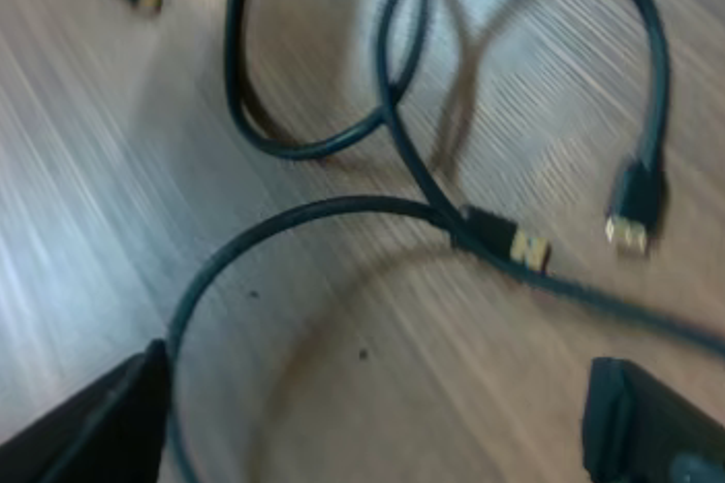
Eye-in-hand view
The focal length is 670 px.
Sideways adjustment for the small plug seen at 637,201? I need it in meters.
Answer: right: 0.081 m
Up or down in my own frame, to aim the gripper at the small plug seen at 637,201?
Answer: down
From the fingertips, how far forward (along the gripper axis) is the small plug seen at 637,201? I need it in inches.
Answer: 4.7 in
